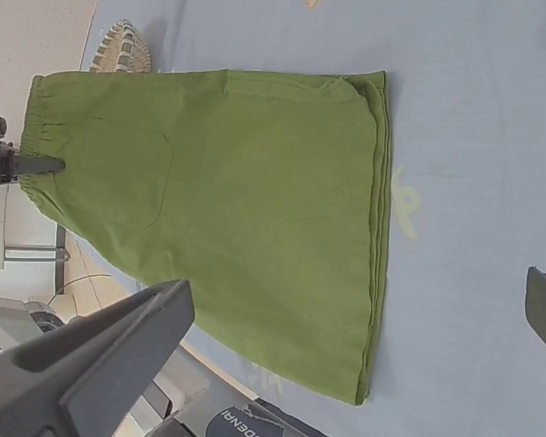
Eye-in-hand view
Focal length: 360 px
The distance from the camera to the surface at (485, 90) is 19.8 centimeters.
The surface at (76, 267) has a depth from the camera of 340.7 centimeters.
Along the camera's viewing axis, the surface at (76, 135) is 45.4 centimeters out.
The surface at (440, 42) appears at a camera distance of 22.0 centimeters.
